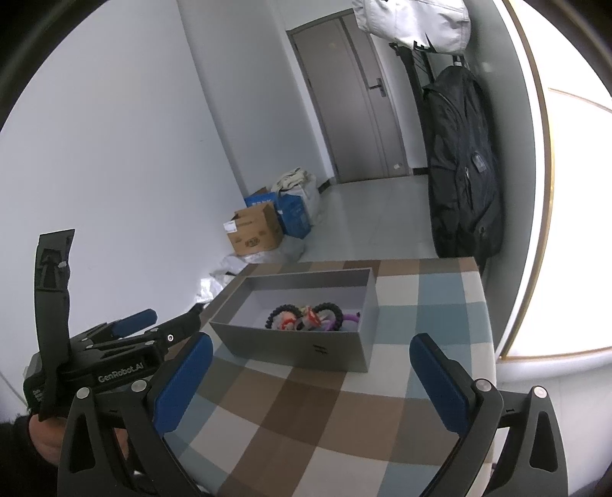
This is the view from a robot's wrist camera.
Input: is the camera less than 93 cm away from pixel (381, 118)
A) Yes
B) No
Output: B
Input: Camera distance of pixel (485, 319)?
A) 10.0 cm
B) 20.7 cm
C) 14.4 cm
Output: B
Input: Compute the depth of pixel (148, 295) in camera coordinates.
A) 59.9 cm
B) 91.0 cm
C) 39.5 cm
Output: B
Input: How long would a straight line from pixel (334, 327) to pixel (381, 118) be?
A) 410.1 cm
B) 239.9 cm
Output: B
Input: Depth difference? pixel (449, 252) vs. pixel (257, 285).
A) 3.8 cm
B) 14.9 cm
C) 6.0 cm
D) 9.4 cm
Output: B
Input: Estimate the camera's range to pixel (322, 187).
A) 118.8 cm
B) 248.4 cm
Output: B
